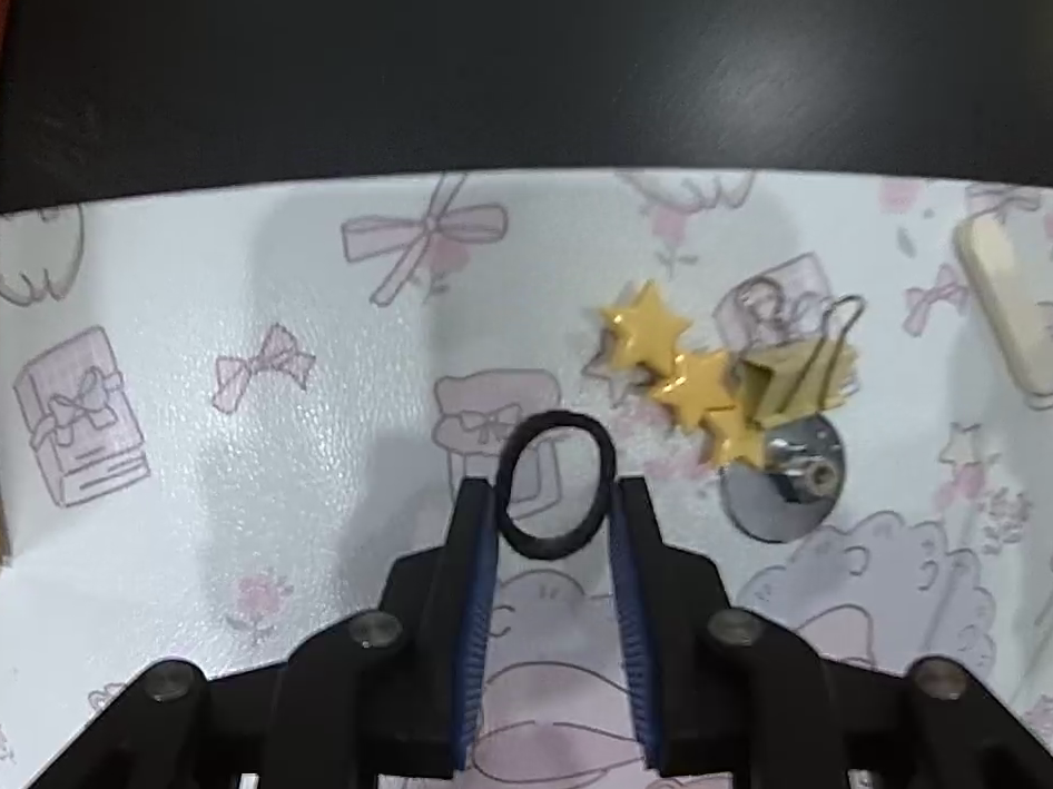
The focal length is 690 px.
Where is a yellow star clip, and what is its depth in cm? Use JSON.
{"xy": [646, 331], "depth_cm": 16.1}
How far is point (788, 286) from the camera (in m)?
0.180
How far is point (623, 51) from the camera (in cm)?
17.7
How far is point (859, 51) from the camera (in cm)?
18.9
